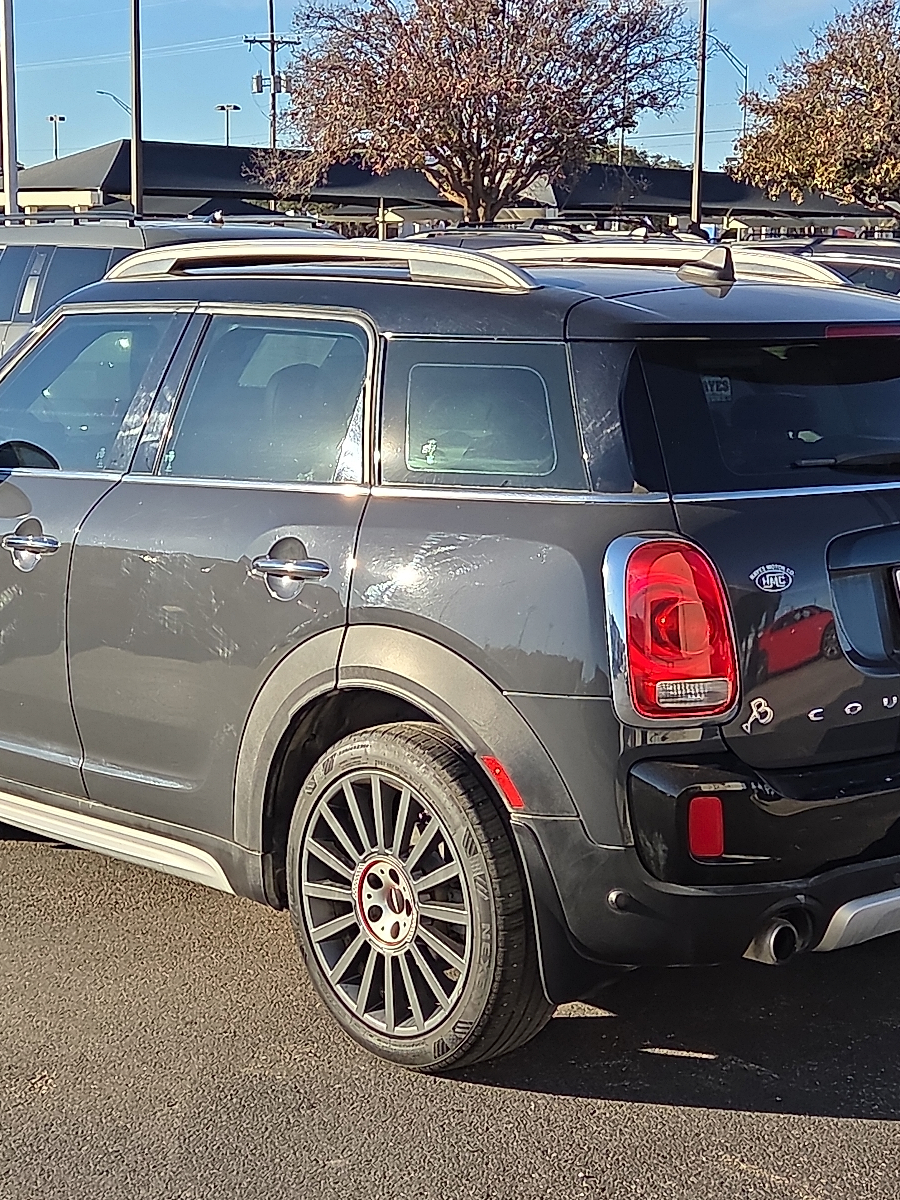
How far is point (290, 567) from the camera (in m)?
4.42
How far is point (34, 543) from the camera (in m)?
5.16
